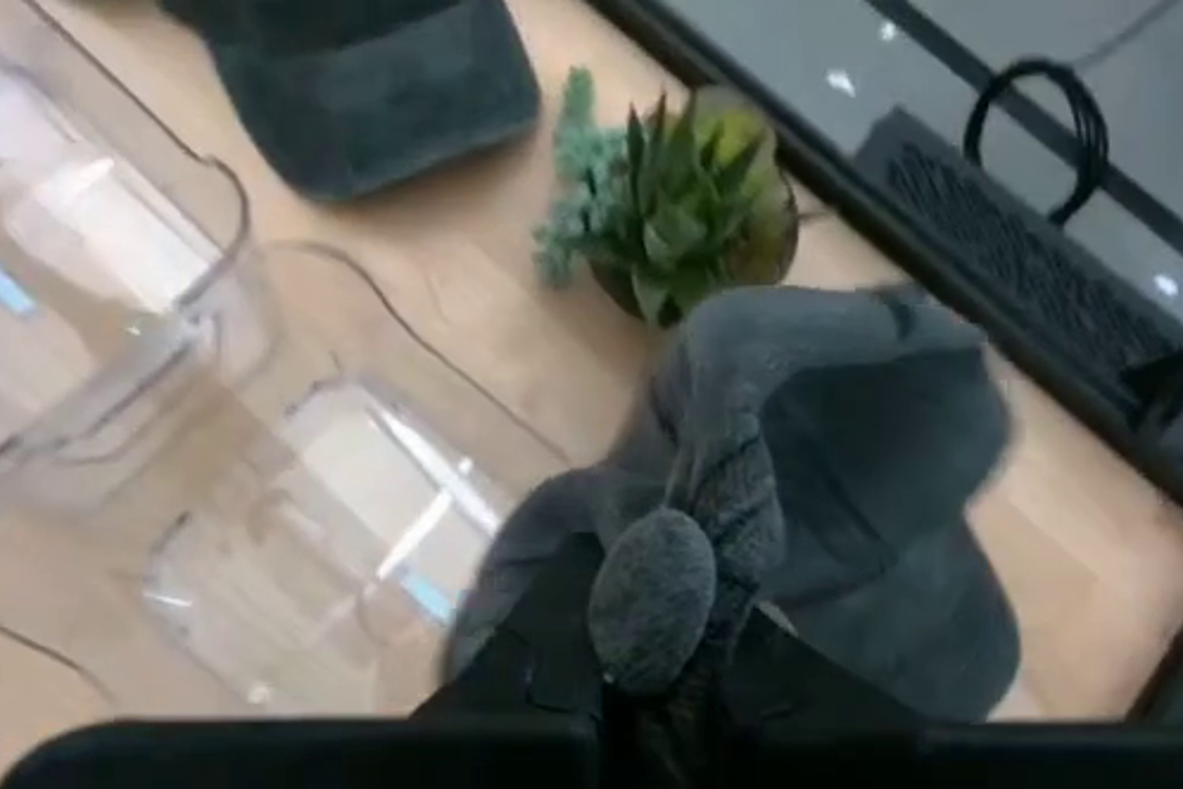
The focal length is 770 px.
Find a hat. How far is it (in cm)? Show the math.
Location: (376, 84)
Edge pixels: (233, 101), (538, 101)
Span in pixels = 538 - 233 = 305 px
True span ~ 16.1 cm
Depth = focal length * true span / span in pixels = 770 * 16.1 / 305 = 40.6 cm
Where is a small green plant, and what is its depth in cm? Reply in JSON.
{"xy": [671, 212], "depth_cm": 30.0}
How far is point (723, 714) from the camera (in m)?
0.06
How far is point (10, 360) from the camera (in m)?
0.37
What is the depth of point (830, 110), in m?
1.48
